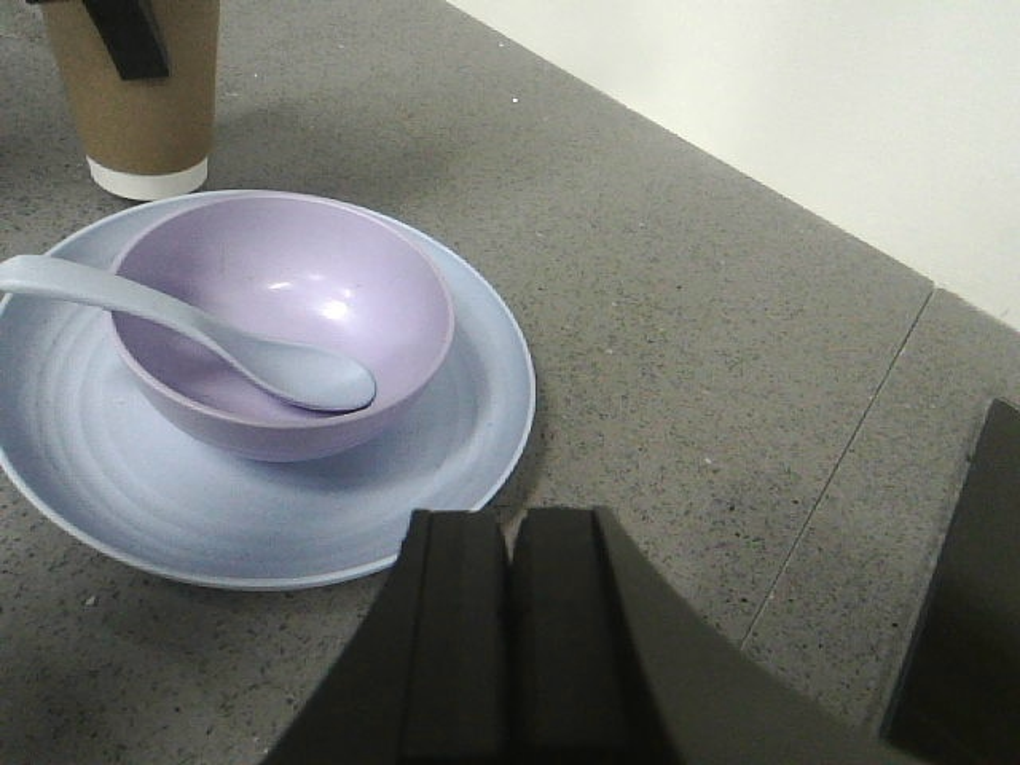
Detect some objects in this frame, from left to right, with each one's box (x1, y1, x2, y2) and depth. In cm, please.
1. light blue plate: [0, 191, 536, 590], 31.2 cm
2. light blue spoon: [0, 255, 376, 413], 35.8 cm
3. light purple bowl: [112, 191, 454, 462], 38.0 cm
4. black flat panel: [886, 400, 1020, 765], 33.4 cm

